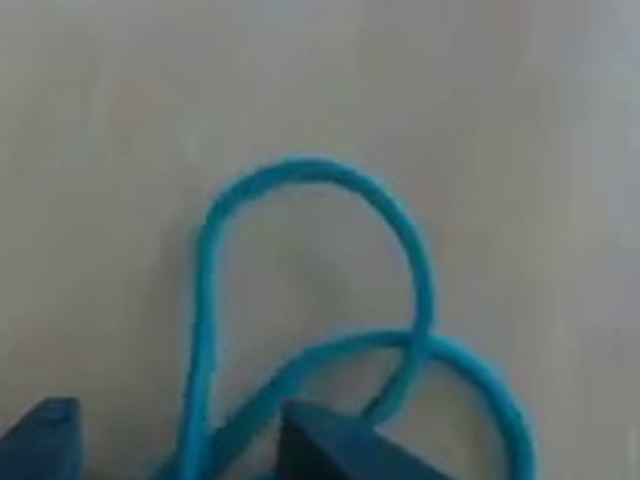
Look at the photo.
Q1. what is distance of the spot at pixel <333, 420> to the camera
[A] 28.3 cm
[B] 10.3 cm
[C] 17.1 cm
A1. [B]

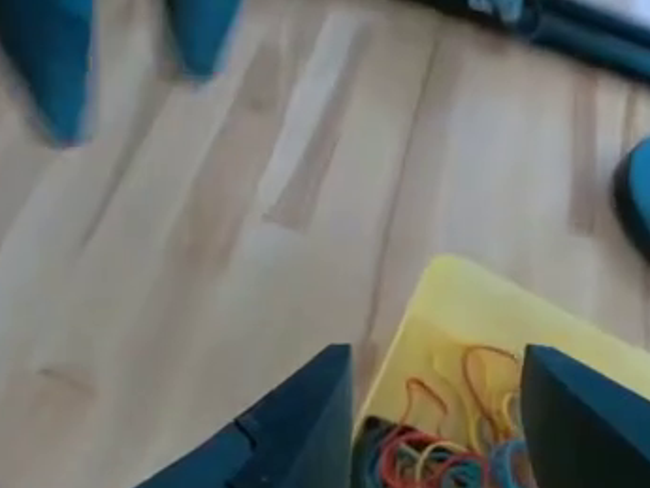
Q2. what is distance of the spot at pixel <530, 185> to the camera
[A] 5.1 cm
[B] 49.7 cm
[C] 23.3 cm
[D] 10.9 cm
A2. [B]

